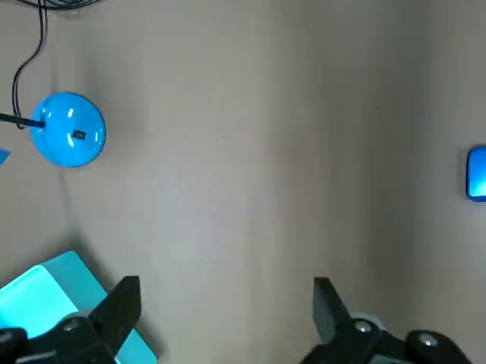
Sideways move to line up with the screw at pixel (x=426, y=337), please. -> right by 65 millimetres
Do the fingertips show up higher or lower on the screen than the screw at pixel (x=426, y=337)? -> higher
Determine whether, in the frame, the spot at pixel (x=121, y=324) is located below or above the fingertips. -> below
